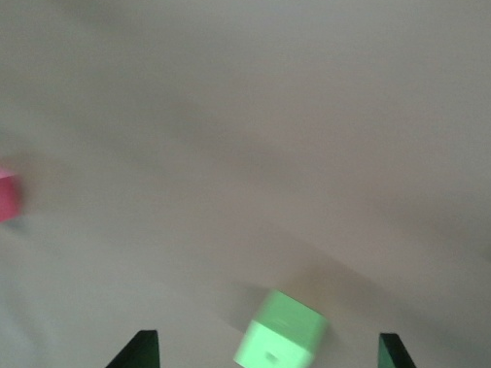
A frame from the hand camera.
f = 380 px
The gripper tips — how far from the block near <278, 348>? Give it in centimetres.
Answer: 21 cm
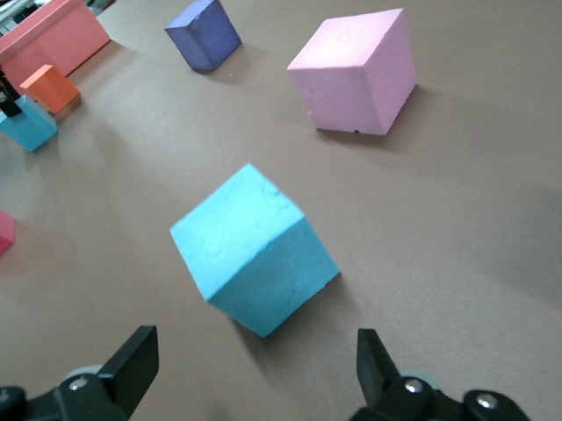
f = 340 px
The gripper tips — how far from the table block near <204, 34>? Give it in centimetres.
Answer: 40 cm
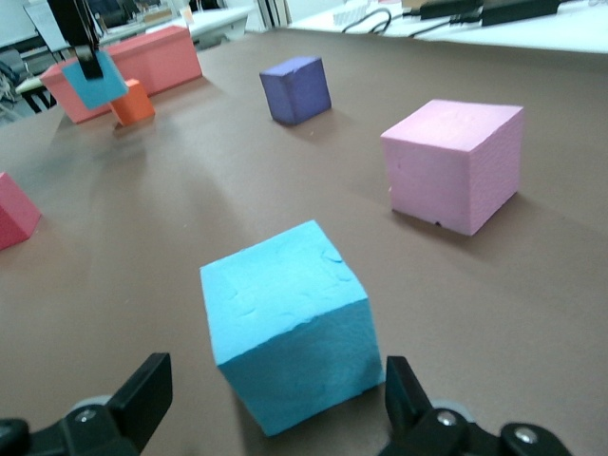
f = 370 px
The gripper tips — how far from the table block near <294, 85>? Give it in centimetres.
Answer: 36 cm
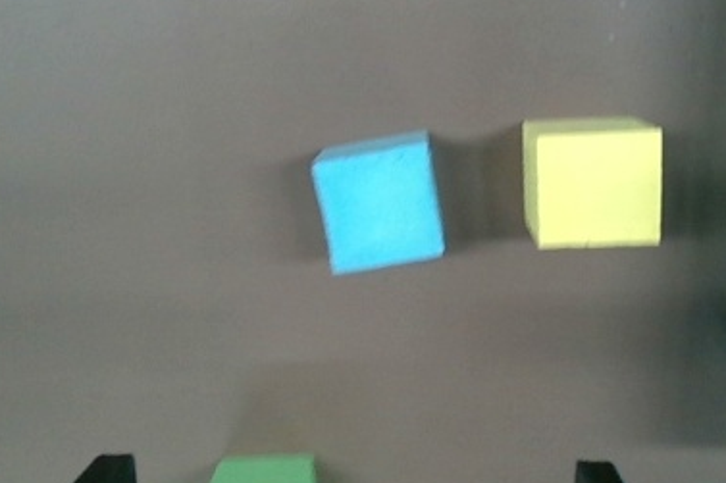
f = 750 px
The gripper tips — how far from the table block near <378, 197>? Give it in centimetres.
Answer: 24 cm
